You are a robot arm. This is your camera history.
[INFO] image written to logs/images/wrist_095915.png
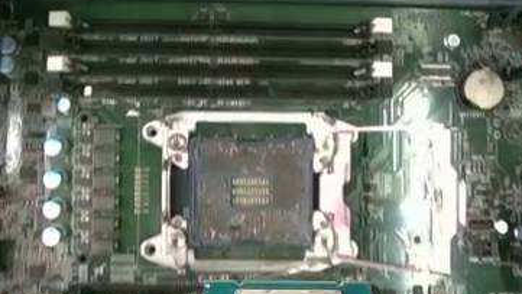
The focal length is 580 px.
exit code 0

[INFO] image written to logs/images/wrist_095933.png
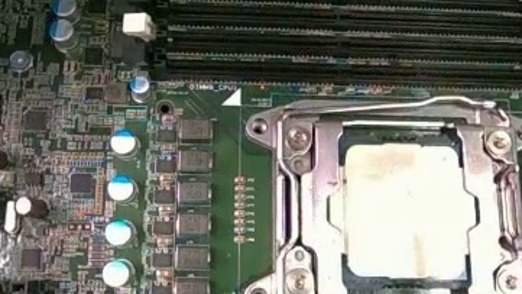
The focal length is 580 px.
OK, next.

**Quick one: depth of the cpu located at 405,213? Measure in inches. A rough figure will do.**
Roughly 7 in.

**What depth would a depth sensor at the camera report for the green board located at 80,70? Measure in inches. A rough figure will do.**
8 in or so.

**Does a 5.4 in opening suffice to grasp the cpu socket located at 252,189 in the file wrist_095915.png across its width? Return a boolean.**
true

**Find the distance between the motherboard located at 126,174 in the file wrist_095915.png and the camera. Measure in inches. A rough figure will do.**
Estimated at 11 in.

